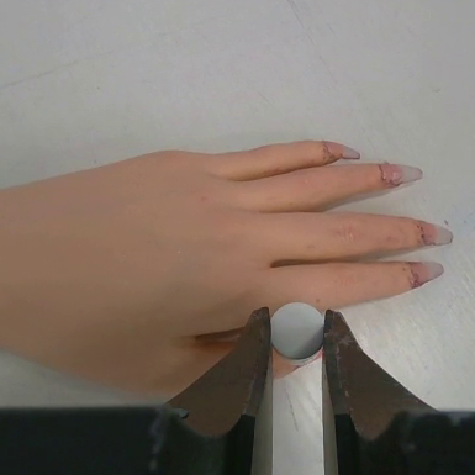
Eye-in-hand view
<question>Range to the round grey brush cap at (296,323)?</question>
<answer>5.1 in.</answer>
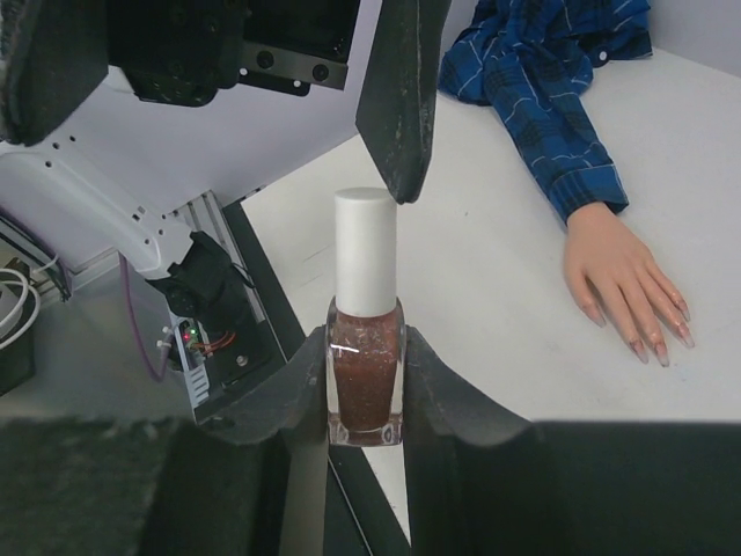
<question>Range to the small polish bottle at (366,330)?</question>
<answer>4.6 in.</answer>
